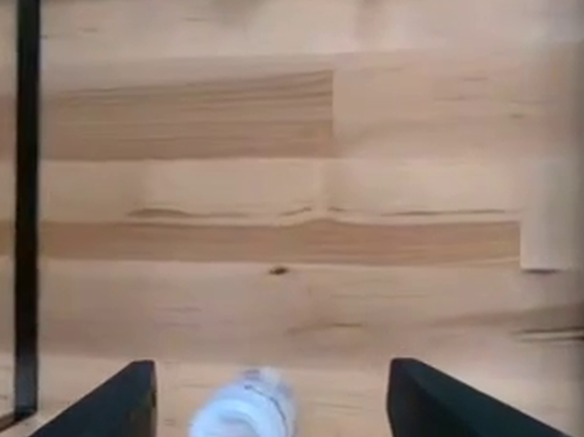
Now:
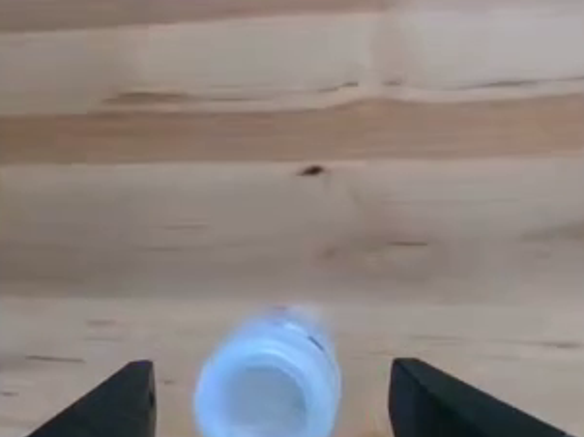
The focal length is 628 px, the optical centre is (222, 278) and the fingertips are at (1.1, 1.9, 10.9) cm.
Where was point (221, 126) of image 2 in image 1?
[213, 236]
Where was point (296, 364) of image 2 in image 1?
[258, 415]
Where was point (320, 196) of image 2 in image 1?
[283, 289]
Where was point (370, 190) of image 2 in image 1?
[320, 286]
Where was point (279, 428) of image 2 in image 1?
out of view
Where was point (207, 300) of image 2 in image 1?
[202, 362]
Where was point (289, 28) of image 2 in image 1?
[263, 167]
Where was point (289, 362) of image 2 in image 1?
[259, 409]
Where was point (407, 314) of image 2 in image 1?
[346, 377]
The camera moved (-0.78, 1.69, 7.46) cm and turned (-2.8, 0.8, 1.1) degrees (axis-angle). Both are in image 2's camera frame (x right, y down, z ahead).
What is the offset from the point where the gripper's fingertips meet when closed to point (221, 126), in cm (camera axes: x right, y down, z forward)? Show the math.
Match in image 1: (213, 236)
Lens distortion: small
Without the rotation = (213, 236) rotated by (2.8, -0.8, -1.1) degrees = (203, 205)
Disparity in y = 205 − 126 = 79 px
Pixels from centre = 205 − 278 = -73 px
Depth = (focal length × move down − pixels from centre × move ahead) ÷ disparity = (628 × 1.69 − (-73) × 7.46) ÷ 79 = (1061.32 − (-544.58)) ÷ 79 = 1605.9 ÷ 79 = 20.3 cm
Right of the camera = (x − centre x) × depth ÷ focal length = (221 − 222) × 20.3 ÷ 628 = 0.0 cm
Down from the camera = (y − centre y) × depth ÷ focal length = (126 − 278) × 20.3 ÷ 628 = -4.9 cm
Offset = (right, down, depth) − fingertips = (0.0, -4.9, 20.3) − (1.1, 1.9, 10.9) = (-1.1, -6.8, 9.4) cm
Between the fingers? no
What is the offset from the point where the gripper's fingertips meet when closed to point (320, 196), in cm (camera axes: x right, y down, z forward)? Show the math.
Match in image 1: (283, 289)
Lens distortion: small
Without the rotation = (283, 289) rotated by (2.8, -0.8, -1.1) degrees = (274, 257)
Disparity in y = 257 − 196 = 61 px
Pixels from centre = 257 − 278 = -21 px
Depth = (focal length × move down − pixels from centre × move ahead) ÷ disparity = (628 × 1.69 − (-21) × 7.46) ÷ 61 = (1061.32 − (-156.66)) ÷ 61 = 1217.98 ÷ 61 = 20.0 cm
Right of the camera = (x − centre x) × depth ÷ focal length = (320 − 222) × 20.0 ÷ 628 = 3.1 cm
Down from the camera = (y − centre y) × depth ÷ focal length = (196 − 278) × 20.0 ÷ 628 = -2.6 cm
Offset = (right, down, depth) − fingertips = (3.1, -2.6, 20.0) − (1.1, 1.9, 10.9) = (2.0, -4.5, 9.1) cm
Between the fingers? no
